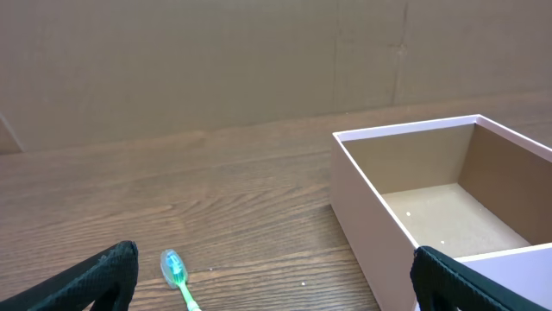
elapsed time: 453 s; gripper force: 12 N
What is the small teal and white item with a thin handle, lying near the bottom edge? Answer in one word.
Brush
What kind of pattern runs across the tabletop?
Brown wood grain
Is it the point at column 325, row 291 or the spot near column 216, row 60 that's closer to the camera?
point at column 325, row 291
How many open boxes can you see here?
There is one open box.
Estimate how far from the lens the point at column 146, row 57 is. Give it in inches. Leave out the unit.
20.3
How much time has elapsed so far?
The elapsed time is 453 s.
